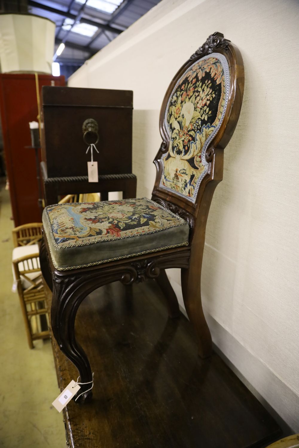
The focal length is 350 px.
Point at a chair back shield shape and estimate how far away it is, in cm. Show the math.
Location: (198, 121)
Edge pixels: (174, 203), (222, 35)
Size in the image = sqrt((222 - 174)^2 + (203 - 35)^2) = 175 px
Physical size: about 48.4 cm
Distance from the camera = focal length * physical size / size in the image = 350 * 48.4 / 175 = 96.8 cm
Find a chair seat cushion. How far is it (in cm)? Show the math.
Location: (110, 231)
Edge pixels: (46, 236), (187, 225)
Size in the image = sqrt((187 - 46)^2 + (236 - 225)^2) = 141 px
Physical size: about 36.6 cm
Distance from the camera = focal length * physical size / size in the image = 350 * 36.6 / 141 = 90.9 cm
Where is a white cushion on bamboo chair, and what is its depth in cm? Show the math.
Location: (27, 264)
Edge pixels: (23, 288), (27, 245)
Size in the image = sqrt((27 - 23)^2 + (288 - 245)^2) = 43 px
Physical size: about 21.7 cm
Distance from the camera = focal length * physical size / size in the image = 350 * 21.7 / 43 = 176.6 cm
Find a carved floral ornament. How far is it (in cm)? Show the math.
Location: (211, 45)
Edge pixels: (190, 57), (227, 39)
Size in the image = sqrt((227 - 190)^2 + (57 - 39)^2) = 41 px
Physical size: about 11.1 cm
Distance from the camera = focal length * physical size / size in the image = 350 * 11.1 / 41 = 94.8 cm
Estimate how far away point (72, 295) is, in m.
0.86
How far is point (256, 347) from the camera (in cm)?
99.8
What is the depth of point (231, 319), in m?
1.09
